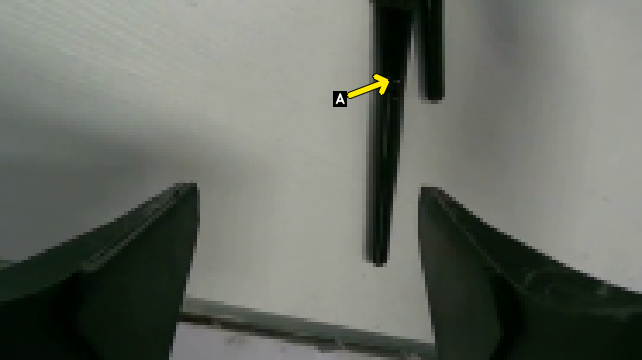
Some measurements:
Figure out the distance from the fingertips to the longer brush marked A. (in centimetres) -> roughly 12.9 cm
